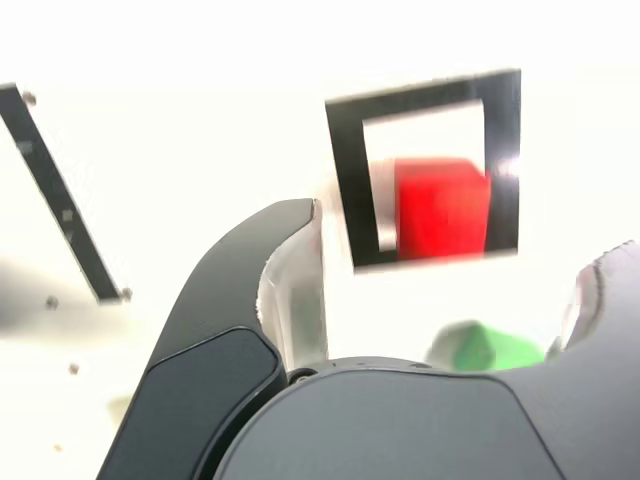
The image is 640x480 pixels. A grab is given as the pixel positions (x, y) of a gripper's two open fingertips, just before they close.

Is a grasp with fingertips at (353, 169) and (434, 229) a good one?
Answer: No

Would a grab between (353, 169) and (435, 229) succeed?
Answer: No

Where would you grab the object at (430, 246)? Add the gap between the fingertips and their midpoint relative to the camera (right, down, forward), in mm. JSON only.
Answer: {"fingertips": [[375, 201], [493, 203]], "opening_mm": 62, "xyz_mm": [62, -20, 207]}

